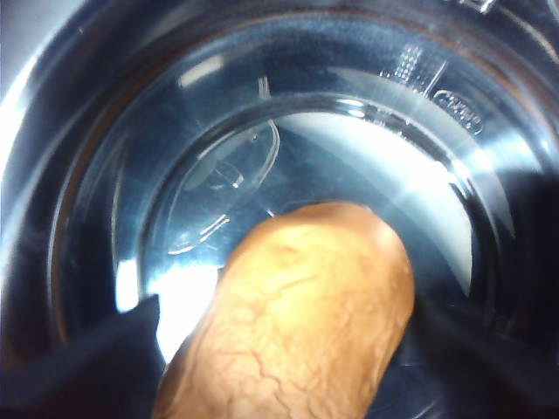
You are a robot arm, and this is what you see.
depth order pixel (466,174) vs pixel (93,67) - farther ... pixel (466,174)
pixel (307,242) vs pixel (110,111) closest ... pixel (307,242)
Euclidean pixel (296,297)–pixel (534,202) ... 9.1 cm
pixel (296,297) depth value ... 8.5 cm
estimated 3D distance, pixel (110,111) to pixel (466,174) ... 12.7 cm
